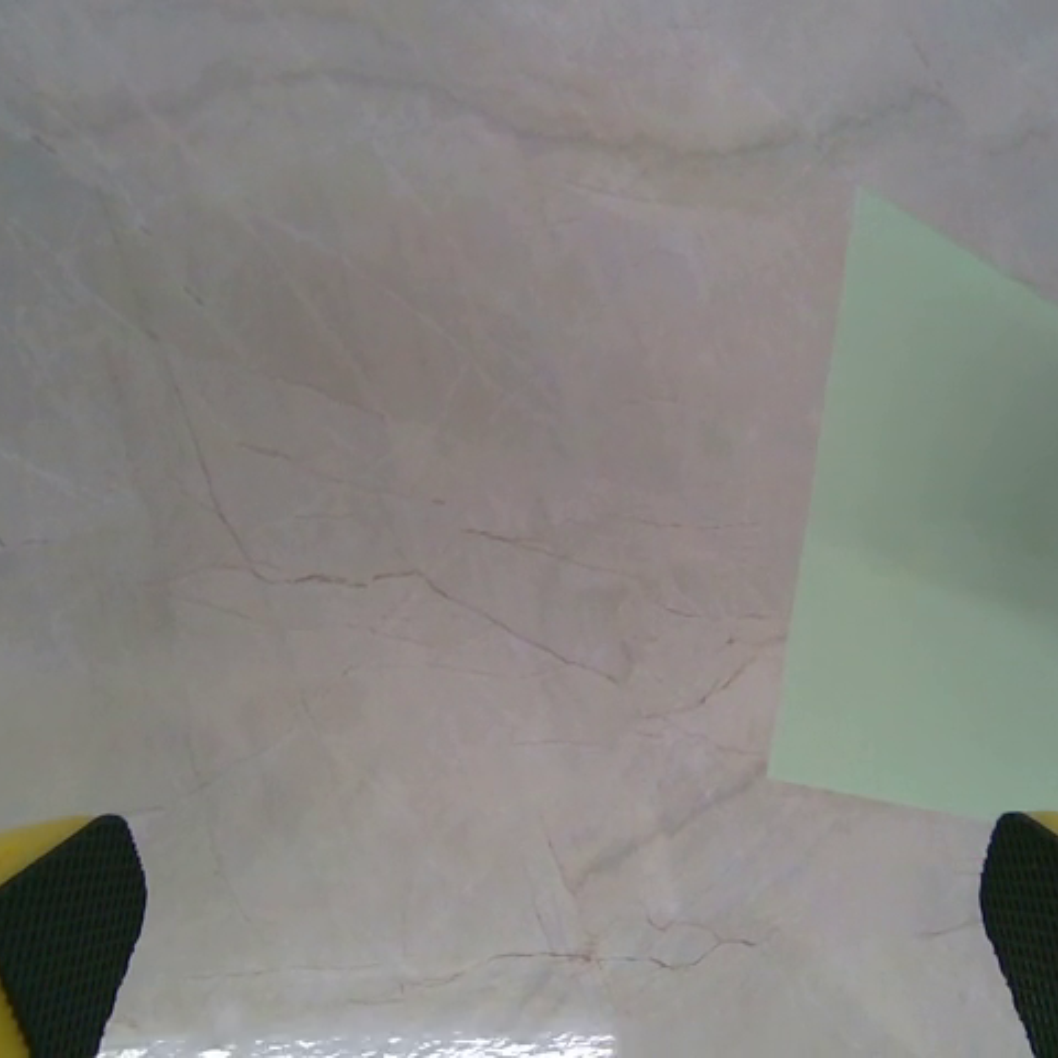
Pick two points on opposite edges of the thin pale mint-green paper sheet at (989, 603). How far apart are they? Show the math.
Actual size ≈ 18.7 cm
Edge pixels: (958, 811), (1036, 297)
Apparent size = sqrt((1036 - 958)^2 + (811 - 297)^2) = 520 px
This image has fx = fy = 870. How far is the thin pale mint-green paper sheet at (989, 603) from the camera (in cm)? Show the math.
Distance from the camera = focal length * actual size / apparent size = 870 * 18.7 / 520 = 31.3 cm
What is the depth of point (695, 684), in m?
0.232
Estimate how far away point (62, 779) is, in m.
0.163
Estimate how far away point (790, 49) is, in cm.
27.0
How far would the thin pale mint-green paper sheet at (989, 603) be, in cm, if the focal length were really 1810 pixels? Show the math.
Distance from the camera = focal length * actual size / apparent size = 1810 * 18.7 / 520 = 65.1 cm
